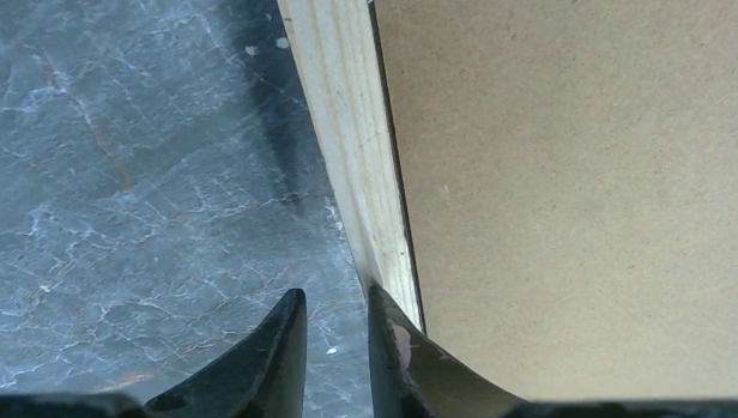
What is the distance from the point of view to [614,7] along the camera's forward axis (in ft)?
0.38

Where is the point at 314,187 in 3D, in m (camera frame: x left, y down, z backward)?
(0.016, -0.006, -0.146)

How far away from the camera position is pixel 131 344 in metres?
0.20

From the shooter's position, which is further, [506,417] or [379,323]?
[379,323]

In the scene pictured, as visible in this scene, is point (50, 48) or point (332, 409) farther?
point (332, 409)

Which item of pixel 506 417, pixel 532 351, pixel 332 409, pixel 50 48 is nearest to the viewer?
pixel 506 417

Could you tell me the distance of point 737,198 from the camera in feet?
0.52

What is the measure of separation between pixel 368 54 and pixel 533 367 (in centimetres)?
17.0

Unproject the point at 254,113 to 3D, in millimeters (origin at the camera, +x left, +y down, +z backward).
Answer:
(28, -23, -127)

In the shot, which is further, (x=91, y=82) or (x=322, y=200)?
(x=322, y=200)

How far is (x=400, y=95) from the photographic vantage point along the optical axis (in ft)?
0.41

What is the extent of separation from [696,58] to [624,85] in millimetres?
16

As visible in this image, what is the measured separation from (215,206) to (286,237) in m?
0.02

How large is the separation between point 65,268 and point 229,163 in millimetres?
73

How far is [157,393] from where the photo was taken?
224 mm

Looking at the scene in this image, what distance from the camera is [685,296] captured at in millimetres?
194

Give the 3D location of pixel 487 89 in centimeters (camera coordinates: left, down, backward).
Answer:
(-2.8, -2.8, -12.6)

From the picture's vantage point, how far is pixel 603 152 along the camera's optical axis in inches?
5.64

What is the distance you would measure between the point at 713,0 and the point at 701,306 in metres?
0.13

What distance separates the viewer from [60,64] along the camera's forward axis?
113mm

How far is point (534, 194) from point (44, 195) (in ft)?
0.45

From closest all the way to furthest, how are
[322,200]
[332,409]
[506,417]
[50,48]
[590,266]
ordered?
[506,417] → [50,48] → [322,200] → [590,266] → [332,409]

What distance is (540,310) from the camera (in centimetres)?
19.4
